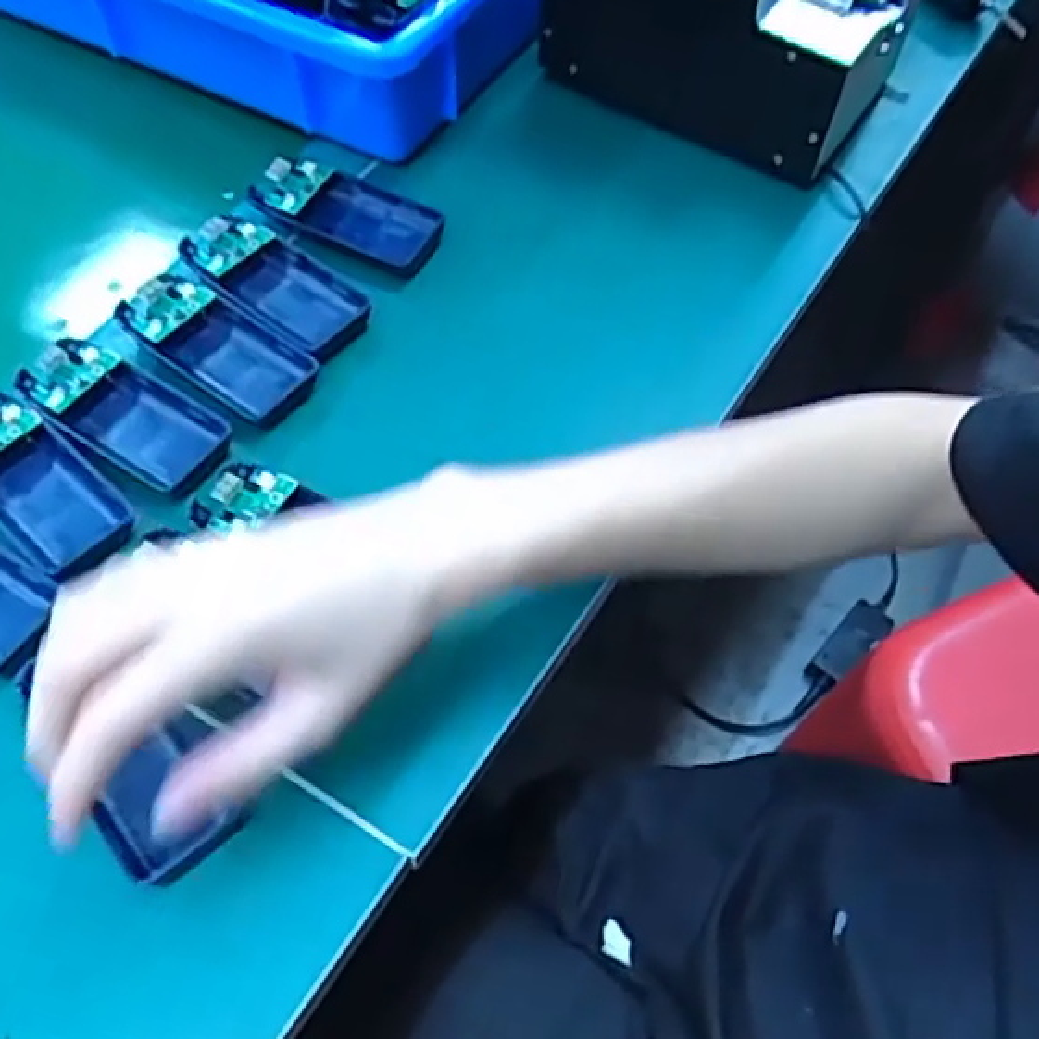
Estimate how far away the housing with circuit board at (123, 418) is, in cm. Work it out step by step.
Endpoints: (35, 362), (213, 470)
Physical size ≈ 9.6 cm
Size in the image = √((213 − 35)² + (470 − 362)²) = 208 px
Focal length ≈ 1030 px
Distance from the camera = focal length × physical size ÷ size in the image = 1030 × 9.6 ÷ 208 = 47.5 cm
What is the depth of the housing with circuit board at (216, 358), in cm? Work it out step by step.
Endpoints: (135, 292), (299, 406)
Physical size ≈ 9.5 cm
Size in the image = √((299 − 135)² + (406 − 292)²) = 200 px
Distance from the camera = focal length × physical size ÷ size in the image = 1030 × 9.5 ÷ 200 = 48.9 cm
